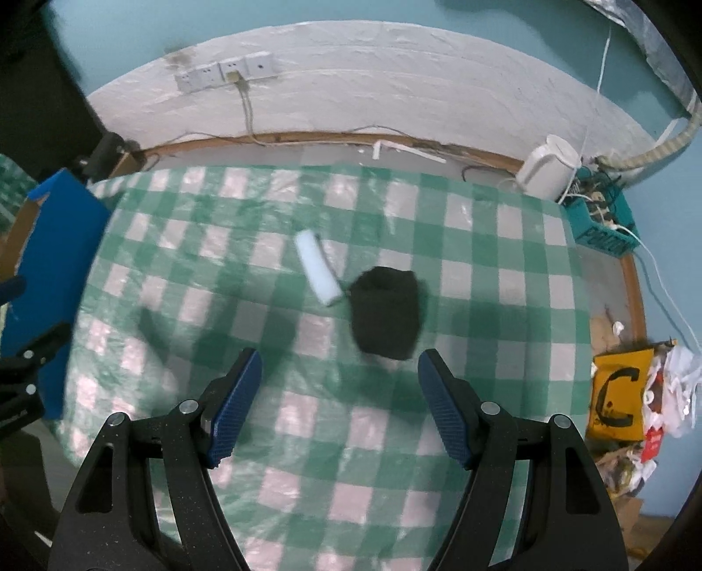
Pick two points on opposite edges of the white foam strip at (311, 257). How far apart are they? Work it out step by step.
Physical span ≈ 7.1 cm
Opposite edges: (299, 231), (333, 303)
Span in pixels = √((333 − 299)² + (303 − 231)²) = 80 px
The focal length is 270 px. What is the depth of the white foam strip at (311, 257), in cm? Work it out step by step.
Distance from the camera = focal length × physical span / span in pixels = 270 × 7.1 / 80 = 24.0 cm
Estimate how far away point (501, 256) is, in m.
0.233
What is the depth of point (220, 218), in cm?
25.9
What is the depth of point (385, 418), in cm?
19.9
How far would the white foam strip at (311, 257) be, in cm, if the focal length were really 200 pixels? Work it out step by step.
Distance from the camera = focal length × physical span / span in pixels = 200 × 7.1 / 80 = 17.8 cm
